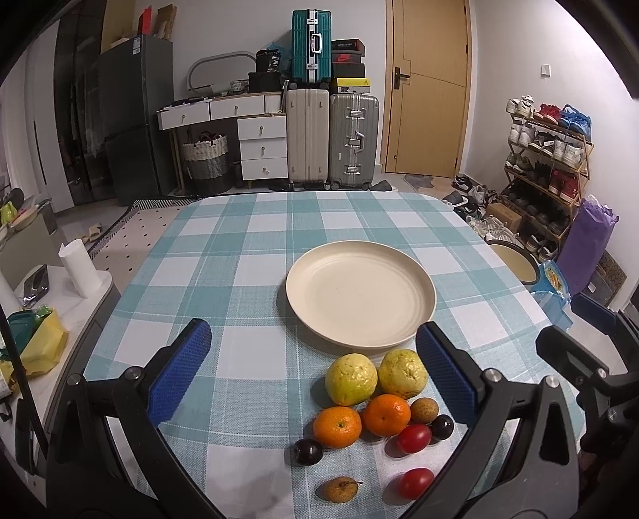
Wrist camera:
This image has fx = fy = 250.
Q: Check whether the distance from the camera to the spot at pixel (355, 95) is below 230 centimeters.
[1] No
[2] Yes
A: 2
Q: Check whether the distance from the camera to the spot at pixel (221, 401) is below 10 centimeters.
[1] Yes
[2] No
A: 2
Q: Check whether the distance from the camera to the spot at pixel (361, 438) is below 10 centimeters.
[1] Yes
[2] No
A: 2
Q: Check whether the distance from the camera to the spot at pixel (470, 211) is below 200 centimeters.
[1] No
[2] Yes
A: 2
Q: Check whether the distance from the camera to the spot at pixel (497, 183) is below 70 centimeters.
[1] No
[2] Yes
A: 1
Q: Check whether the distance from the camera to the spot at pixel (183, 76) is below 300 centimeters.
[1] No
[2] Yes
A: 2
